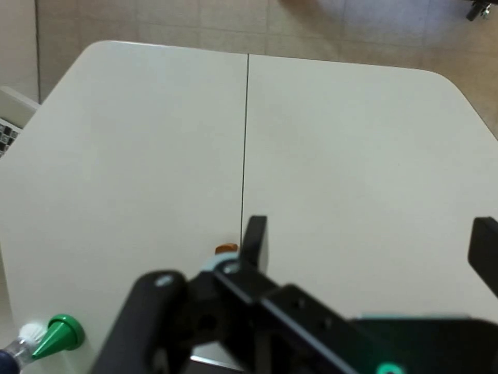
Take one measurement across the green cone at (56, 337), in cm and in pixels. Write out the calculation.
Physical size ≈ 5.8 cm
Opposite edges: (51, 319), (60, 351)
Size in the image = √((60 − 51)² + (351 − 319)²) = 33 px
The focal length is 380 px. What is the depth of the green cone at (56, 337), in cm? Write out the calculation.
Distance = focal length × physical size / size in the image = 380 × 5.8 / 33 = 66.8 cm
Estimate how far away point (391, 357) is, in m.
0.07
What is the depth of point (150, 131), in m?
0.52
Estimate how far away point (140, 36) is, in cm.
122.8
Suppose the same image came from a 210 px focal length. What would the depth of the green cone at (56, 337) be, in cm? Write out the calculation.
Distance = focal length × physical size / size in the image = 210 × 5.8 / 33 = 36.9 cm
